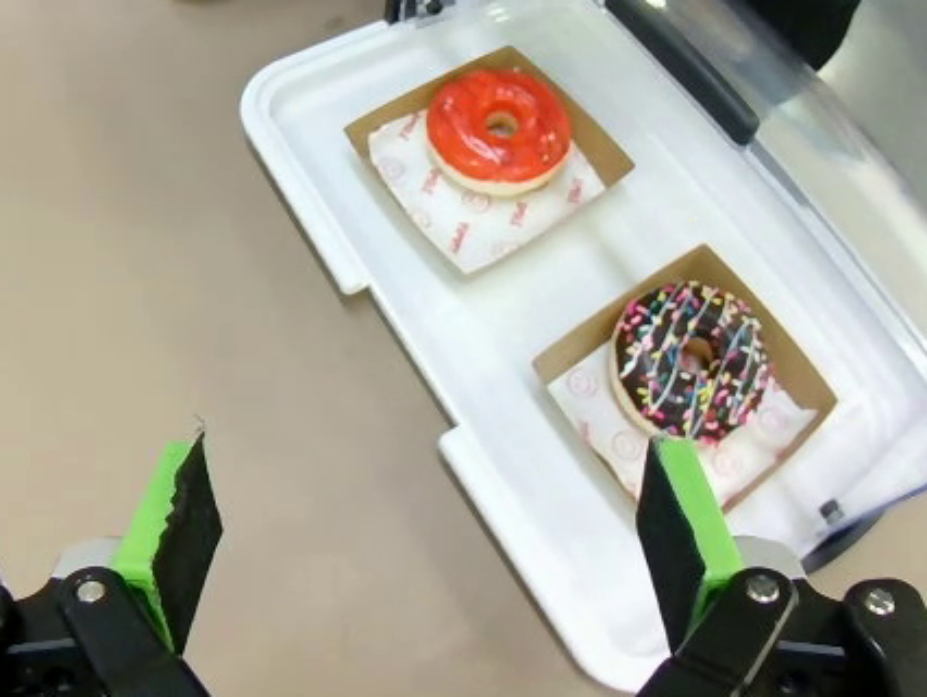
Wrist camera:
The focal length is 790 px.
Query: Does the red donut at (499, 123) fit in 40mm of space side to side? Return a boolean.
Result: False
Query: Estimate the true distance between the shallow brown cardboard tray at (797, 375) and the red donut at (499, 123). Reply in plain English.
Result: I'd say 244mm.
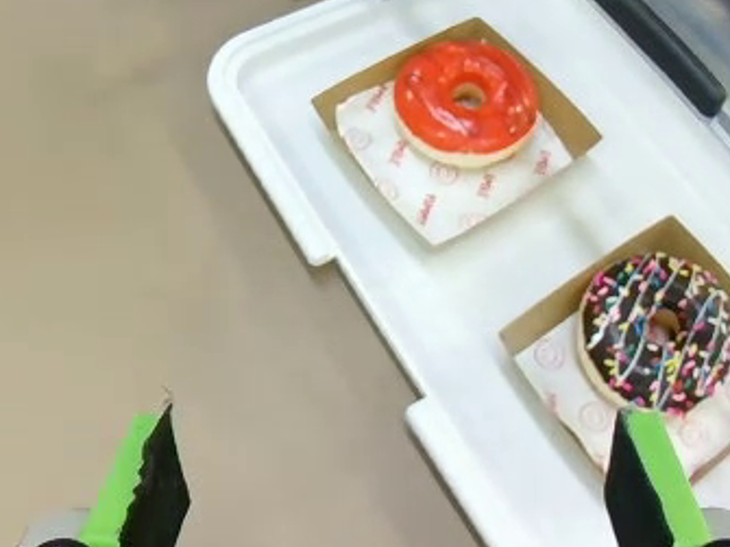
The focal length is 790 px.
Query: Estimate the true distance between the white tray at (504, 456) and the sprinkled donut at (661, 341). Reply in plain English.
Result: I'd say 108mm.
